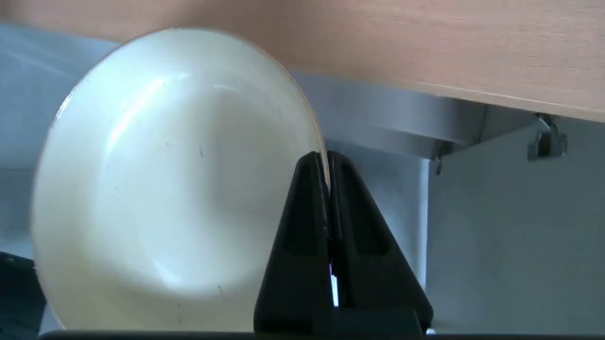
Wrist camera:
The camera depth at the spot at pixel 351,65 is 21.7cm.
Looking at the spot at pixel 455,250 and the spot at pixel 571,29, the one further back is the spot at pixel 455,250.
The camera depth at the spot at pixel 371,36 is 21.8cm.
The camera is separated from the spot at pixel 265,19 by 23.2cm.
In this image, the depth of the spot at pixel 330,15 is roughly 22.5cm.
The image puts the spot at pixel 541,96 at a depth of 19.5cm.
